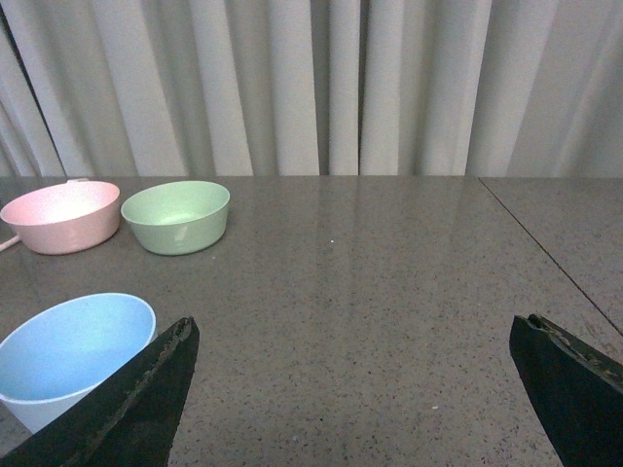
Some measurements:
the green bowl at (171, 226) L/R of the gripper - left
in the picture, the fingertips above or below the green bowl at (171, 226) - below
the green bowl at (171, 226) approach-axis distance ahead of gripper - 271 millimetres
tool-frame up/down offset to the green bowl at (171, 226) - down 117 millimetres
